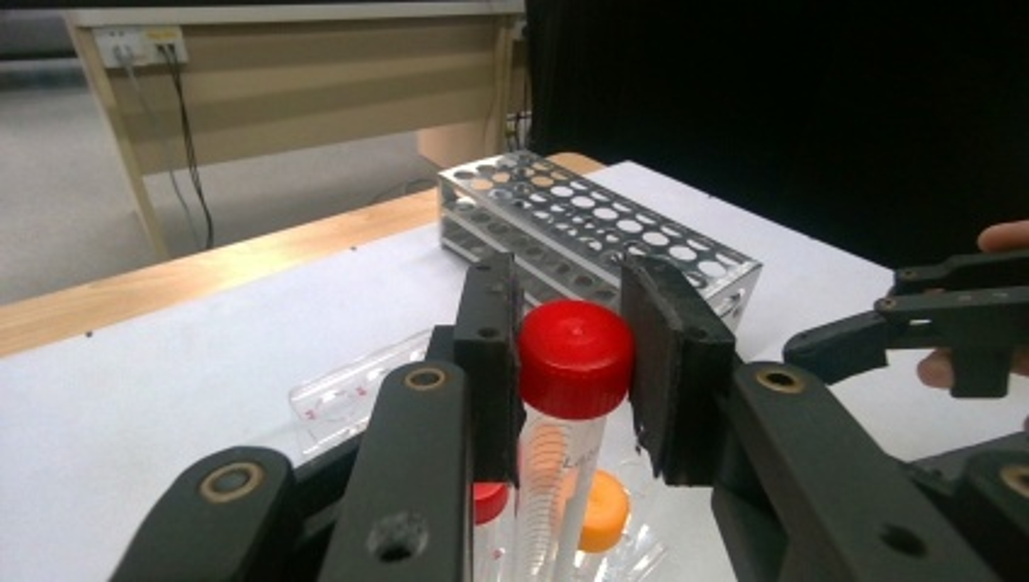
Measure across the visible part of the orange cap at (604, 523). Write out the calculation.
True size ≈ 2.1 cm
Opposite edges: (599, 551), (613, 475)
Apparent size = √((613 − 599)² + (551 − 475)²) = 77 px
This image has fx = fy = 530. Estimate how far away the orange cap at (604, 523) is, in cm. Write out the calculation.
Depth = focal length × true size ÷ apparent size = 530 × 2.1 ÷ 77 = 14.5 cm
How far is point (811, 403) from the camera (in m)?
0.065
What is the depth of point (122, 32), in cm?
118.9
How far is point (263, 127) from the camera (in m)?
1.475
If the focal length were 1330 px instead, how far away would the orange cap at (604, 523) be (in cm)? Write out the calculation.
Depth = focal length × true size ÷ apparent size = 1330 × 2.1 ÷ 77 = 36.3 cm
